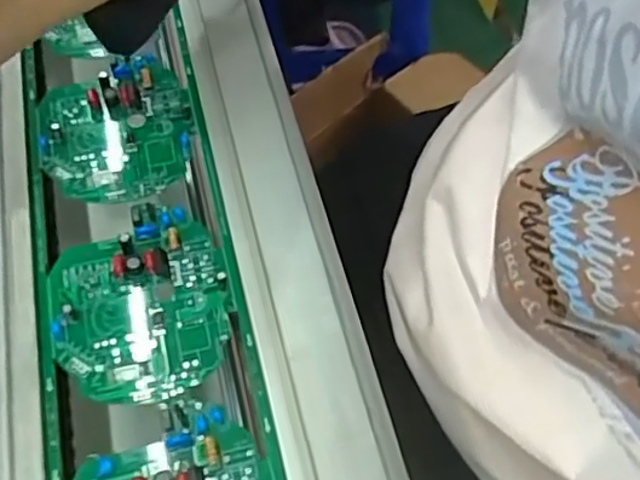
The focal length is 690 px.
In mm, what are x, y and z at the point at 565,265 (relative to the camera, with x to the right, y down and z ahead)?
(99, 10, 285)

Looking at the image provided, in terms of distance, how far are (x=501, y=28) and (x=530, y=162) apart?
4.131ft

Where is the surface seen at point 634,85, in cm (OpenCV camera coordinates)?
(11.5, -5.7, 25.1)

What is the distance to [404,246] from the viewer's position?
425mm

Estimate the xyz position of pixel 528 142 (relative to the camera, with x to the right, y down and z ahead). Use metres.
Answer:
(0.102, -0.049, 0.338)

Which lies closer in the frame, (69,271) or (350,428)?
(350,428)

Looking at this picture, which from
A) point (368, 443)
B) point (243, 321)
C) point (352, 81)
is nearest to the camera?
point (368, 443)

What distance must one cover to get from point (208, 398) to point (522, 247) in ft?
0.51

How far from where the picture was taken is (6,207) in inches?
13.08

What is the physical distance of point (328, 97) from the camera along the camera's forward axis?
3.414 ft

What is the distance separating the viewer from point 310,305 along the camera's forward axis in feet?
1.06

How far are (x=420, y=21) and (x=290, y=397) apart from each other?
0.96m

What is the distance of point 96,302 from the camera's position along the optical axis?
12.91 inches

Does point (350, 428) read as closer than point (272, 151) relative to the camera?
Yes

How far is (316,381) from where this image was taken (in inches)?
12.18

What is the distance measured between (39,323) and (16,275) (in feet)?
0.09

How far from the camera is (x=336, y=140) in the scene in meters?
1.11

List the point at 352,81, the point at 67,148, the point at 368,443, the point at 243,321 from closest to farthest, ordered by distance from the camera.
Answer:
the point at 368,443, the point at 243,321, the point at 67,148, the point at 352,81

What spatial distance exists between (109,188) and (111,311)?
0.225ft

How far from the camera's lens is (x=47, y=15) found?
0.26 metres

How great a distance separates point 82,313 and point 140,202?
6.7cm

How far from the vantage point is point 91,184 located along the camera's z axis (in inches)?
14.04
